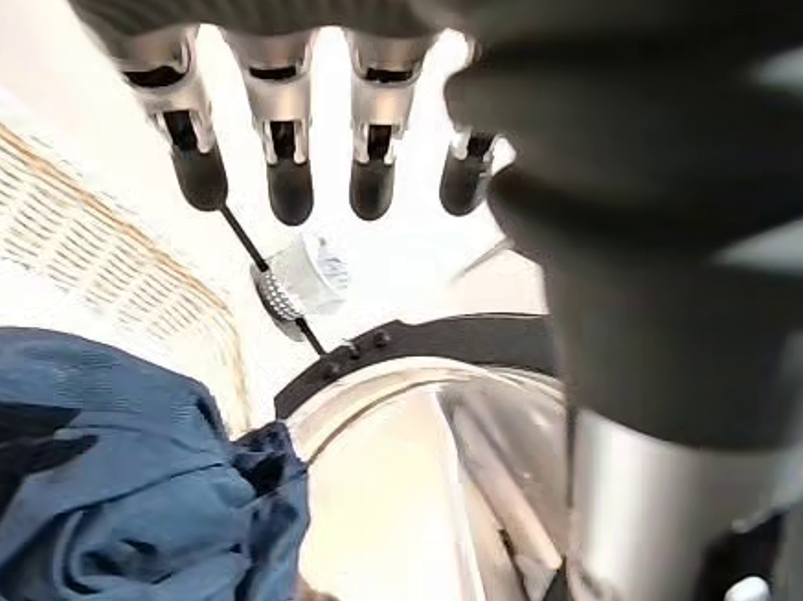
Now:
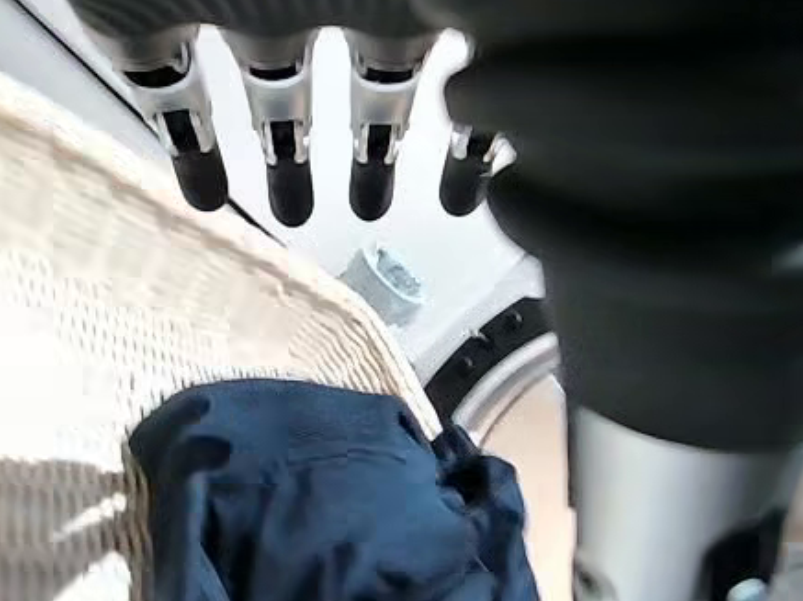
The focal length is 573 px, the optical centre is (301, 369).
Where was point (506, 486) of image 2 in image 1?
[292, 484]
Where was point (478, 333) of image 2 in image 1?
[349, 343]
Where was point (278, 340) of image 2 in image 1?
[137, 312]
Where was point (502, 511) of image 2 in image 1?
[283, 506]
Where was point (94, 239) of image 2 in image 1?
out of view
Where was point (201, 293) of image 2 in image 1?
[62, 247]
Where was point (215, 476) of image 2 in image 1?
out of view
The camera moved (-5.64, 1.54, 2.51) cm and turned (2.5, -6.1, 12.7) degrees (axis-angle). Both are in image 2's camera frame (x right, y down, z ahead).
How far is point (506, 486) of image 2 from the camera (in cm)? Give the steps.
Match in image 1: (292, 484)
Lens distortion: small
Corrected for the turn = (292, 484) rotated by (-2.5, 6.1, -12.7) degrees = (382, 503)
Disparity in x = 382 - 506 = -124 px
Pixels from centre = 382 - 301 = 81 px
Depth = (focal length × move right - pixels from centre × move ahead) / disparity = (573 × (-5.64) - 81 × 2.51) / (-124) = (-3231.72 - 203.31) / (-124) = -3435.03 / (-124) = 27.7 cm
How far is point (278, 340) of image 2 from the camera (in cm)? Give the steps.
Match in image 1: (137, 312)
Lens distortion: small
Corrected for the turn = (137, 312) rotated by (-2.5, 6.1, -12.7) degrees = (196, 368)
Disparity in x = 196 - 278 = -82 px
Pixels from centre = 196 - 301 = -105 px
Depth = (focal length × move right - pixels from centre × move ahead) / disparity = (573 × (-5.64) - (-105) × 2.51) / (-82) = (-3231.72 - (-263.55)) / (-82) = -2968.17 / (-82) = 36.2 cm
